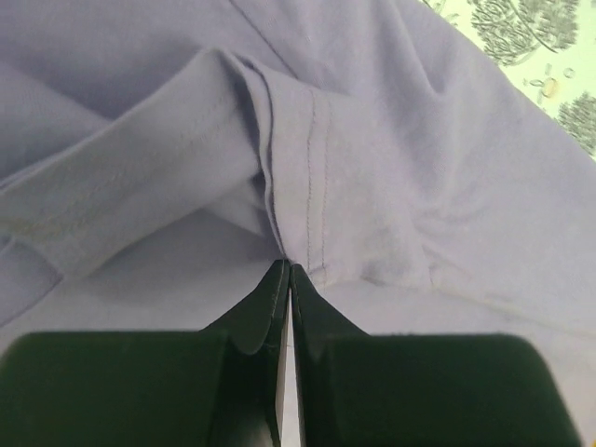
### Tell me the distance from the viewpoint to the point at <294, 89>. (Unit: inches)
About 5.3 in

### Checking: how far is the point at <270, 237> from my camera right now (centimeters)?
About 15.5 cm

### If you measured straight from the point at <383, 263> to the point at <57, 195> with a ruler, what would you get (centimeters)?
About 13.6 cm

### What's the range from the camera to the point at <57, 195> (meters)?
About 0.116 m

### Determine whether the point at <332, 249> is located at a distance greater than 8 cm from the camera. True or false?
True

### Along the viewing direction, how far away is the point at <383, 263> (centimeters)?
About 17.6 cm

